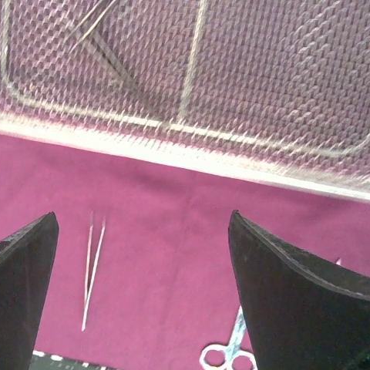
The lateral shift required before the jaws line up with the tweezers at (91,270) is 1.9 inches to the left.
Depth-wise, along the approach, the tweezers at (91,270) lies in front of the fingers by 2.1 inches.
